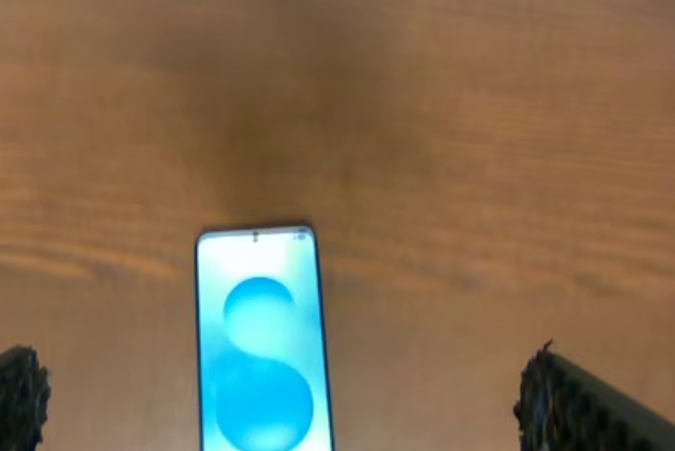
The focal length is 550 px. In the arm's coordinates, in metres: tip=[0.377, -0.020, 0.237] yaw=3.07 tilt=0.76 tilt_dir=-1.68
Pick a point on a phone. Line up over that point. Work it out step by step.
Phone: at (267, 416)
Where the gripper would land: (267, 365)
Gap right in the image: about 0.001 m
Gap up in the image: about -0.028 m
Image right, in the arm's axes = (cos(yaw), sin(yaw)) = (cos(3.07), sin(3.07)) = (-0.997, 0.072)
Image up, in the arm's axes = (-sin(yaw), cos(yaw)) = (-0.072, -0.997)
Move = gap right * image right + gap up * image up = 0.001 * (-0.997, 0.072) + (-0.028) * (-0.072, -0.997) = (0.001, 0.028) m
Goal = tip + move = (0.377, -0.020) + (0.001, 0.028) = (0.378, 0.008) m
Length of the move = sqrt(0.001^2 + 0.028^2) = 0.028 m
Lined up before moving (within 0.02 m)? 0.028 >= 0.02, so no
